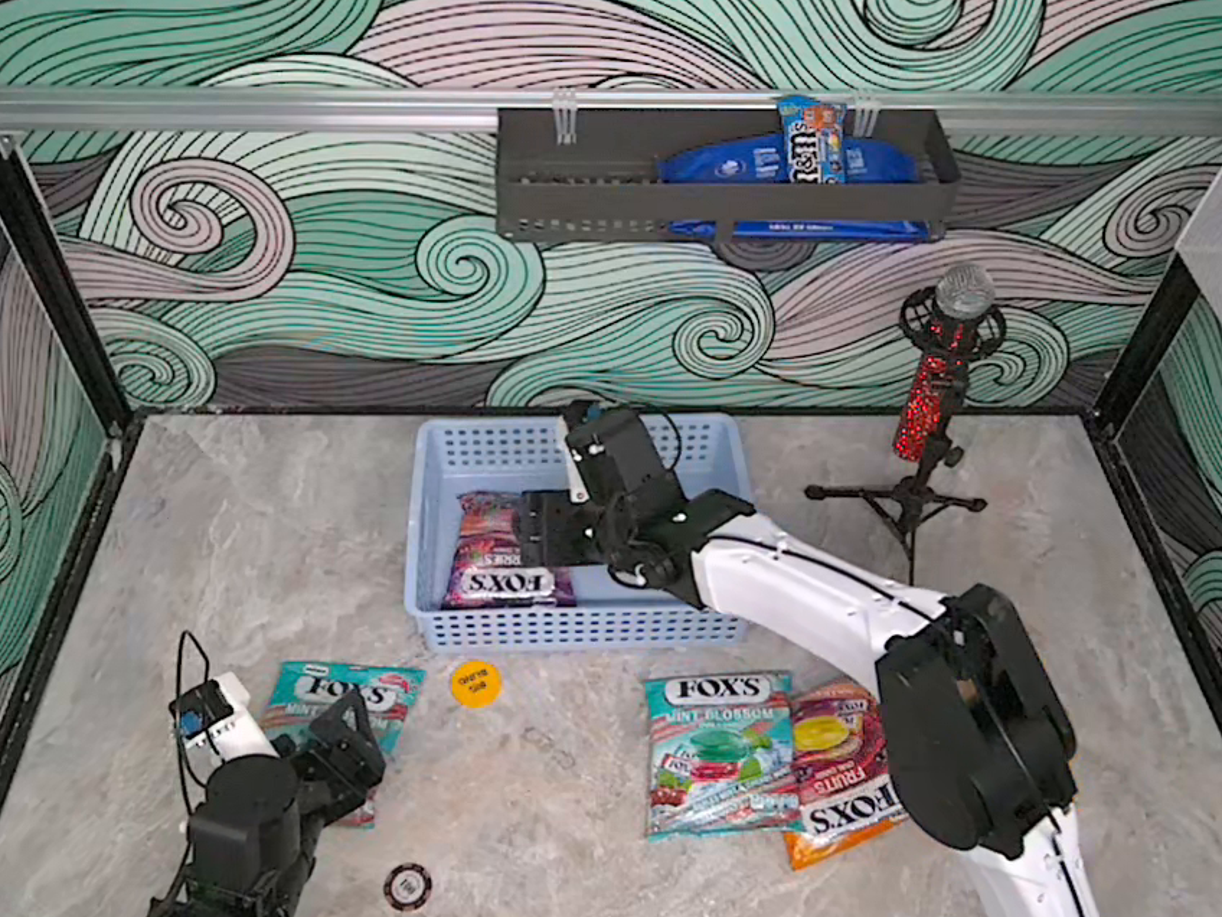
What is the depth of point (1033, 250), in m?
1.123
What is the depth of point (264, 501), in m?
1.157
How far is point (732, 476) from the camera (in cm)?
106.8
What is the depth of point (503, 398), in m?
1.267
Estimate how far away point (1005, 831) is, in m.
0.584
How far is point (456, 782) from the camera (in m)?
0.942
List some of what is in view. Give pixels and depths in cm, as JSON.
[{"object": "red microphone on tripod", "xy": [947, 326], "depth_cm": 97.7}, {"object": "blue package in shelf", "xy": [745, 159], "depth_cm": 94.9}, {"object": "small black ring", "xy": [407, 887], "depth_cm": 87.8}, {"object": "small snack packet in shelf", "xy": [814, 129], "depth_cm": 92.7}]
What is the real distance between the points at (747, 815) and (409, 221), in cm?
67.2
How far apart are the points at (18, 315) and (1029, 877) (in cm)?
103.8
